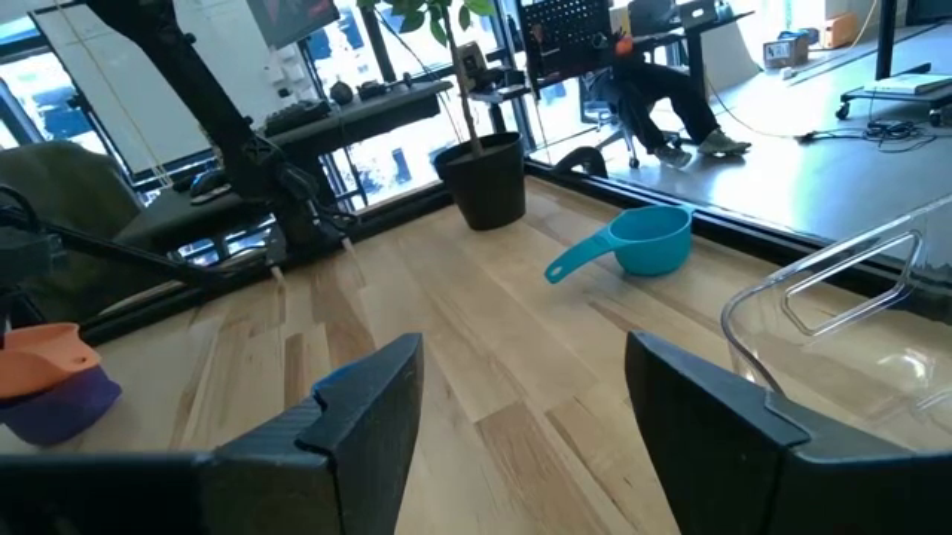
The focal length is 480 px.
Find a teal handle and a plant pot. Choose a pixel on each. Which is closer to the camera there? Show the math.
Teal handle: at (600, 244), depth: about 41.8 cm
Plant pot: at (484, 179), depth: about 59.3 cm
Compare the depths: 41.8 < 59.3
Answer: teal handle
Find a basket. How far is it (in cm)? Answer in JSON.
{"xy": [848, 349], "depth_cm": 29.3}
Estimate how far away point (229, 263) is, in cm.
74.7
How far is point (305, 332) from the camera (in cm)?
52.0
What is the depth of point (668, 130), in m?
3.170
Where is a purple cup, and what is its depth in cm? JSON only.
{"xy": [48, 416], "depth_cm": 44.0}
